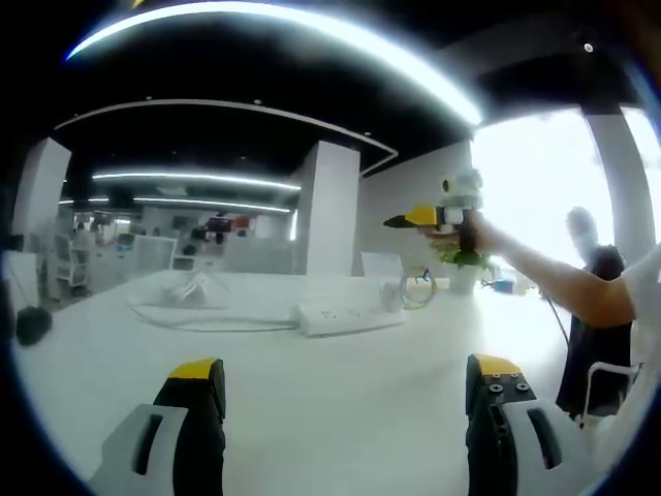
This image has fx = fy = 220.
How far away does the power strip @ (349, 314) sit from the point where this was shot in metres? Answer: 0.35
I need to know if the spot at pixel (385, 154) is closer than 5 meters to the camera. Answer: yes
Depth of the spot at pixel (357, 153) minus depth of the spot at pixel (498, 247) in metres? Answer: 2.93
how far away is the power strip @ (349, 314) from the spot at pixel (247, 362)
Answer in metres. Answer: 0.19
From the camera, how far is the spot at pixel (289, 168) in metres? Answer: 3.92
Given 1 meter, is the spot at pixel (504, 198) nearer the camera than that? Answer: no
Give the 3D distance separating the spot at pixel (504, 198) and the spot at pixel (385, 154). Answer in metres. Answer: 2.02
